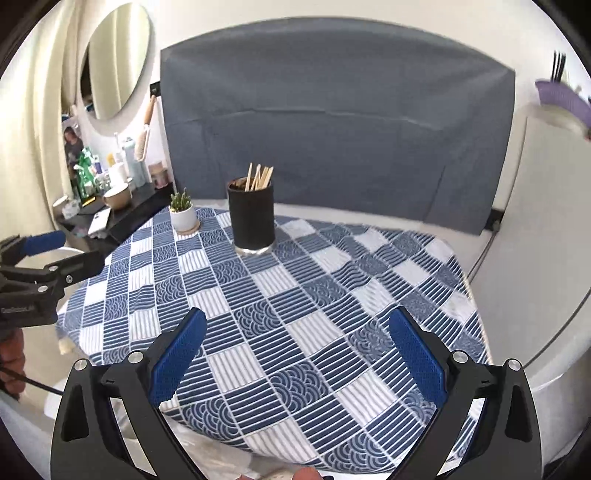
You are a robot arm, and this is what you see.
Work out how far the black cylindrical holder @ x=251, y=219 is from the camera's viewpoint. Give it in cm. 49.4 centimeters
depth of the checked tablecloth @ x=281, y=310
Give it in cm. 41.3 centimeters
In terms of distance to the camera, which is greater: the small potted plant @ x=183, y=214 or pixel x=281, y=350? the small potted plant @ x=183, y=214
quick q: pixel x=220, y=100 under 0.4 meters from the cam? no
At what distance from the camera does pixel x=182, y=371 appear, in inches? 3.0 inches
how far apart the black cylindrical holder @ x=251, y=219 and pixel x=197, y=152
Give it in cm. 41.8 centimeters
